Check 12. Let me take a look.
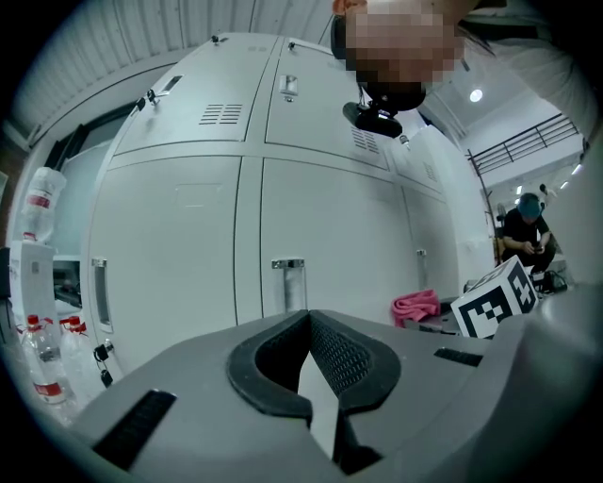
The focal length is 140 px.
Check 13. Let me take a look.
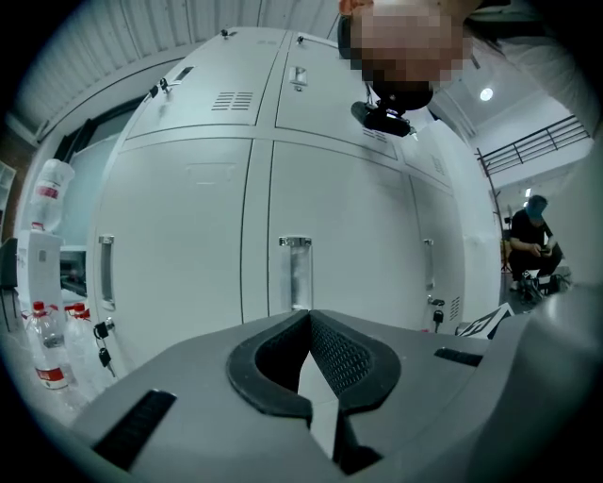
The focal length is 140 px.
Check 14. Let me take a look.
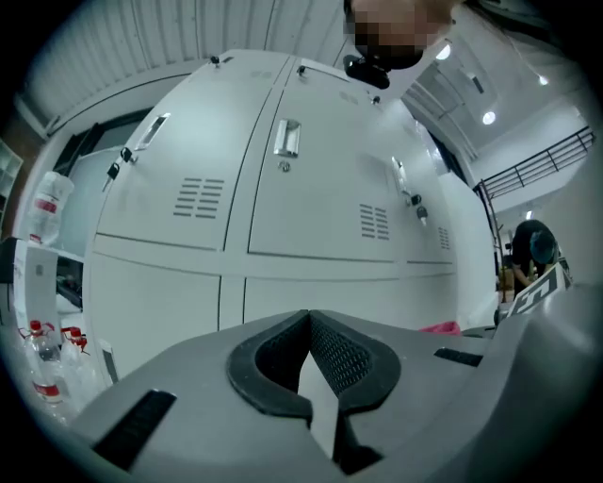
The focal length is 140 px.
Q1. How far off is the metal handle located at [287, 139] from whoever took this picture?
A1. 8.5 inches.

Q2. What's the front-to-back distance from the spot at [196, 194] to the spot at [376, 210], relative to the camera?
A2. 2.9 inches.

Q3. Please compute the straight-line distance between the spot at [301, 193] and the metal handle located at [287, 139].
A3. 4.3 inches.

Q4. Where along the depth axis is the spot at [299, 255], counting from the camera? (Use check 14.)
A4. 7.2 inches.

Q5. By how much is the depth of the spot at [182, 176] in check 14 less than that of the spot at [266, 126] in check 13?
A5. 1.1 inches.

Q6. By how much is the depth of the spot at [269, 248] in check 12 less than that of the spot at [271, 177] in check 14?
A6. 1.0 inches.

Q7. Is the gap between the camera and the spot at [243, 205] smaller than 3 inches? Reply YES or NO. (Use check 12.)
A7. NO.

